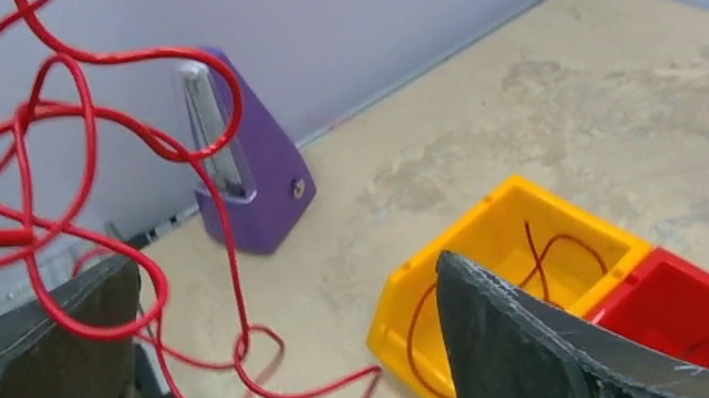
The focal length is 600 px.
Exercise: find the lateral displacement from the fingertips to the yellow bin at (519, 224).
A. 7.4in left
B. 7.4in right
B.
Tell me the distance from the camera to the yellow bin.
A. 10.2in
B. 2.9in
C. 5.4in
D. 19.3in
D.
